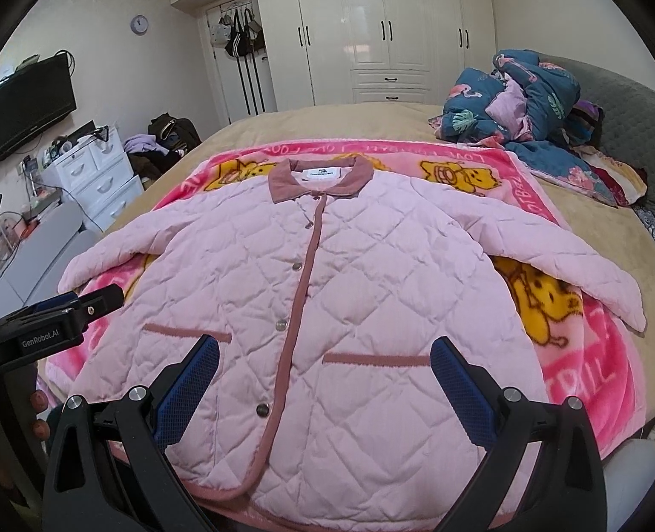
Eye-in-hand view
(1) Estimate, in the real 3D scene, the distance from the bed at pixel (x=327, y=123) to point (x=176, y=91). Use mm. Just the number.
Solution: 2198
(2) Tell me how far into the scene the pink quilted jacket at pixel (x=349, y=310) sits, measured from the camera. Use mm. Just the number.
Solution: 291
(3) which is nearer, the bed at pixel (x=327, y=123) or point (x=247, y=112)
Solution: bed at pixel (x=327, y=123)
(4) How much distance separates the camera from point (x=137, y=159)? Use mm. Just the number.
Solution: 1327
